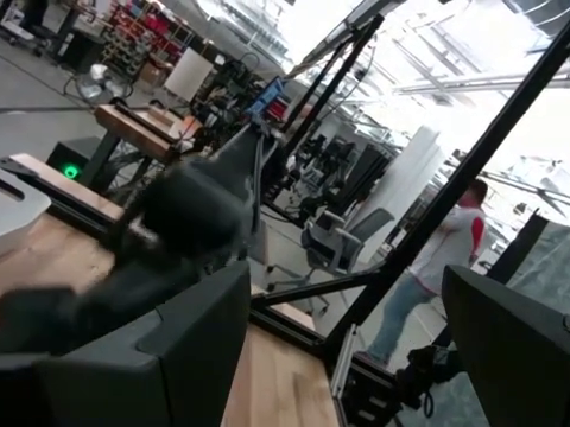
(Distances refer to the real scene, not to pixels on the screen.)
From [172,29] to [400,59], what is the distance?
2.601 m

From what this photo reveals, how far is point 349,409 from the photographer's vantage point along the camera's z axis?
2.820 ft

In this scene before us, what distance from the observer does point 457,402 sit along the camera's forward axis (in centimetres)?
236.1

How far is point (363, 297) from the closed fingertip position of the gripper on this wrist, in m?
0.729

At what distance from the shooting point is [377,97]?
171.28 inches

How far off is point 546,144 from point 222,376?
4.478 meters

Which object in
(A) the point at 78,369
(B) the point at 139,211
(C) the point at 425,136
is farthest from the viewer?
(C) the point at 425,136

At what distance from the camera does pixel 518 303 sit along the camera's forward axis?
0.077 m

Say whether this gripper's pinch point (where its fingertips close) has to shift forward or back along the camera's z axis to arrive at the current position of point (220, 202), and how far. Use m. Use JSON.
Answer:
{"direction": "forward", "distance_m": 0.169}

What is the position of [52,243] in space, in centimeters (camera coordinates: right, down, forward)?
(-37.1, 4.9, 65.1)

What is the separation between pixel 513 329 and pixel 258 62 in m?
4.774

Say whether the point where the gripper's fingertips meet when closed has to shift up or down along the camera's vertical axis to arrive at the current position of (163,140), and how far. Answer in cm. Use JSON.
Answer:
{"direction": "up", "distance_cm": 34.5}

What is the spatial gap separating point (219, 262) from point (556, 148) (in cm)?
435.7

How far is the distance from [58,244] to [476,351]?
70.2cm

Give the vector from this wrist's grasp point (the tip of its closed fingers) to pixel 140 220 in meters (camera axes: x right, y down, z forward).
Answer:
(-0.116, -0.016, 0.158)

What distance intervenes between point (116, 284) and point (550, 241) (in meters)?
2.629

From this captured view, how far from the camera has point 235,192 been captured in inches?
12.05

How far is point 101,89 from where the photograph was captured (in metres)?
4.195

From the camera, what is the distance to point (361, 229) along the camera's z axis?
3131 mm

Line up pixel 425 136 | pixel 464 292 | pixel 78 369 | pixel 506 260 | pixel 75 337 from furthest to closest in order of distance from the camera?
pixel 425 136
pixel 506 260
pixel 75 337
pixel 464 292
pixel 78 369

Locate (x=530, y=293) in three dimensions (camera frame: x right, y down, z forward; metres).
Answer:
(1.483, 0.485, 2.184)

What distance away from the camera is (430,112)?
13.901 feet

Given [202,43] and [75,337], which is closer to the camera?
[75,337]

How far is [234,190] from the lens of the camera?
0.308m

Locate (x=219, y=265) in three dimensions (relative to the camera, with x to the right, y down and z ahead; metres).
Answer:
(-0.046, 0.036, 0.276)

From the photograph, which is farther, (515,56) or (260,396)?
(515,56)
